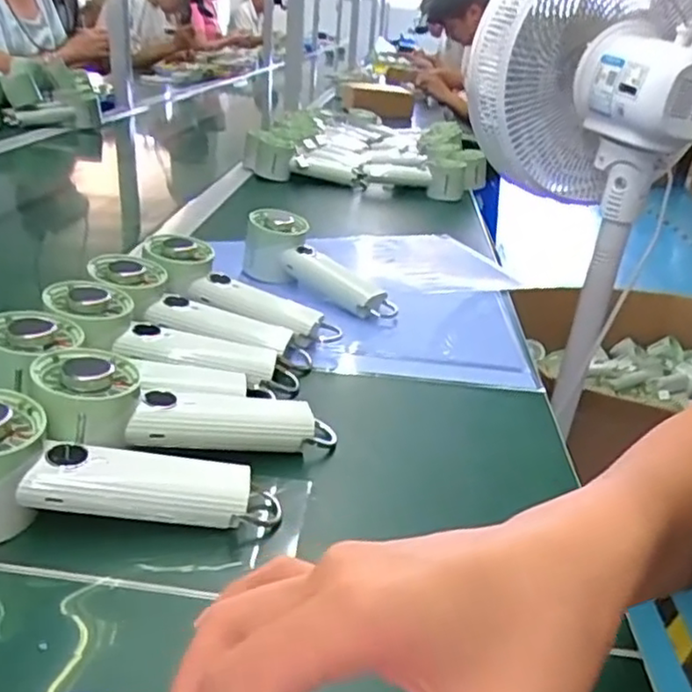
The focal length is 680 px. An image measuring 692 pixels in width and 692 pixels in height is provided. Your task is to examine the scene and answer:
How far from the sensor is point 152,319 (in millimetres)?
532

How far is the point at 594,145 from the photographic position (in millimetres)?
866

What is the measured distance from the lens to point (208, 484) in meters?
0.383

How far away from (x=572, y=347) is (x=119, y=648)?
74.1cm

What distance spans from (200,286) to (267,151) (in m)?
0.603

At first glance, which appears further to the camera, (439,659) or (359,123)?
(359,123)

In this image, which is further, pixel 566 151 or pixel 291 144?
pixel 291 144

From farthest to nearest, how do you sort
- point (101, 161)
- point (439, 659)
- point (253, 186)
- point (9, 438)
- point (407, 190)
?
point (101, 161), point (407, 190), point (253, 186), point (9, 438), point (439, 659)

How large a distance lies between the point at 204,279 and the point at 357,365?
6.09 inches

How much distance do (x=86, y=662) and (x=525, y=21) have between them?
78.2 centimetres

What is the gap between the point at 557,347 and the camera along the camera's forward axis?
1.672 meters

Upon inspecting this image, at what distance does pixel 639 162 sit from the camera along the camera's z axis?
2.676 ft

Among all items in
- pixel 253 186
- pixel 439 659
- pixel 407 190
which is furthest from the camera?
pixel 407 190

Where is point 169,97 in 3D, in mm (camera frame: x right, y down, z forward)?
(-564, -794, 2180)

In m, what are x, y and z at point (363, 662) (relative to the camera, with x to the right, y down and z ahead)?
(0.004, 0.081, 0.174)

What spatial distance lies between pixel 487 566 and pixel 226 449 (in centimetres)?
27.2

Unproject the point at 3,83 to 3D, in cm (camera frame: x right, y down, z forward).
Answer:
(-68.1, -52.0, 135.2)

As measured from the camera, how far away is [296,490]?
426mm

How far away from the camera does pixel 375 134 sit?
1544 millimetres

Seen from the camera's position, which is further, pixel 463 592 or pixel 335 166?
pixel 335 166

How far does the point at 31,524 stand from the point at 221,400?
0.441ft

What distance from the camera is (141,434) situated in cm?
41.2

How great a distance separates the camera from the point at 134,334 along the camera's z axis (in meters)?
0.503
